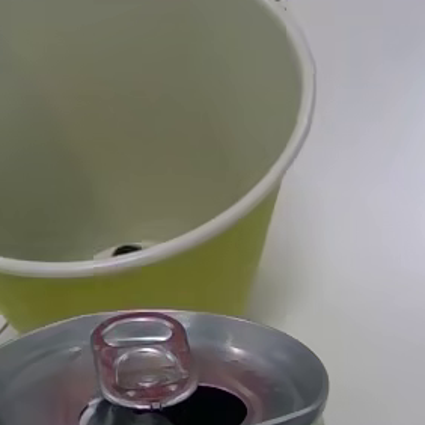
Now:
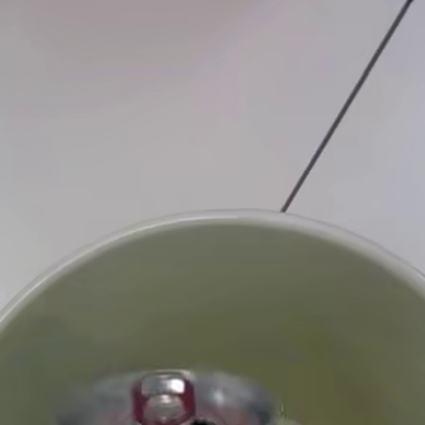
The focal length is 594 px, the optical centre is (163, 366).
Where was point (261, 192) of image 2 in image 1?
hidden
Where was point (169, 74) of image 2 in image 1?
hidden
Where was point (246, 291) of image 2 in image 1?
[134, 29]
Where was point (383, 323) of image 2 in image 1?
[223, 33]
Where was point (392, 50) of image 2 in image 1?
[281, 4]
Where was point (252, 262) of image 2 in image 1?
out of view
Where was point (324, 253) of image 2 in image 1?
out of view
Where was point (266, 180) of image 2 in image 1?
hidden
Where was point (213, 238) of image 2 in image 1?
out of view
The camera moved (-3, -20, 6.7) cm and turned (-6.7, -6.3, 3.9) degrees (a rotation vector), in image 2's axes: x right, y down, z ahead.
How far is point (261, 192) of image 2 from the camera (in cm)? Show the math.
Same point in image 1: hidden, so can't triangulate
Depth by eye: about 47.8 cm
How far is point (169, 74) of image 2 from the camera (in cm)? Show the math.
Same point in image 1: hidden, so can't triangulate
Depth by eye: about 53.3 cm
